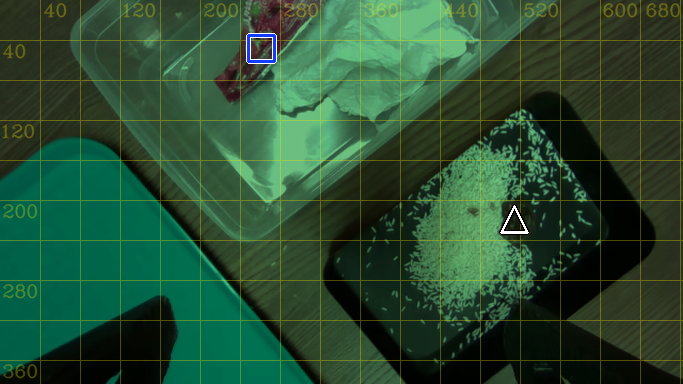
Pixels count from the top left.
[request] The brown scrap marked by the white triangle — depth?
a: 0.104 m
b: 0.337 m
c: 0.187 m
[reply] b: 0.337 m
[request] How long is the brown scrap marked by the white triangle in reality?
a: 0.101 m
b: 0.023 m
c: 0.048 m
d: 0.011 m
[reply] c: 0.048 m
